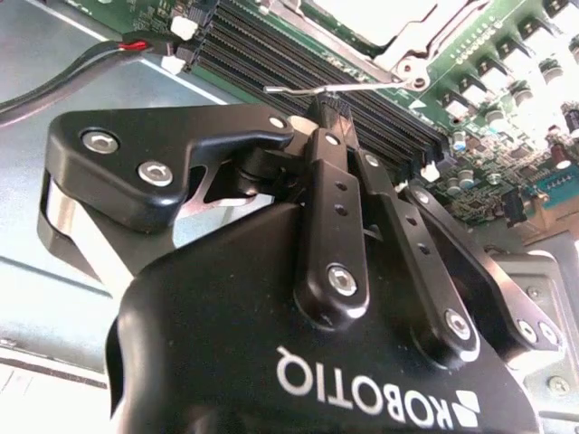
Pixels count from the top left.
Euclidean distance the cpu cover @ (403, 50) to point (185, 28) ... 93 mm.
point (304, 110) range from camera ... 195 mm.
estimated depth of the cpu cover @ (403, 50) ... 153 mm.
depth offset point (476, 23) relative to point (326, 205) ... 67 mm.
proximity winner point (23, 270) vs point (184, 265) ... Point (184, 265).
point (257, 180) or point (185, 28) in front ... Point (257, 180).
